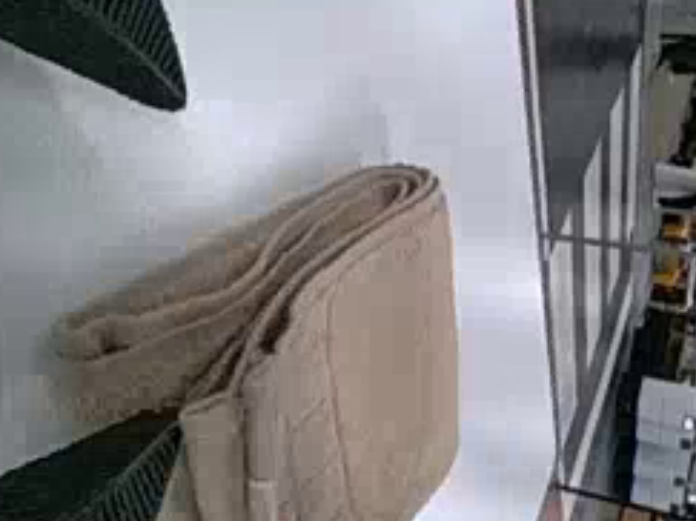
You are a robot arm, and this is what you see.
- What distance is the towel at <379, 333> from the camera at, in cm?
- Around 28.0 centimeters.
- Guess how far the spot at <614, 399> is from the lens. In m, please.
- 6.820 meters or so.
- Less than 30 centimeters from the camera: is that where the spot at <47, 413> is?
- Yes.
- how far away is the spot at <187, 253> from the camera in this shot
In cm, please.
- It's roughly 23.2 centimeters from the lens.
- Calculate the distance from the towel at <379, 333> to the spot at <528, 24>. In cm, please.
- Somewhere around 303.0 centimeters.
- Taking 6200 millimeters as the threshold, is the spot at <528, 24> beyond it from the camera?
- No.
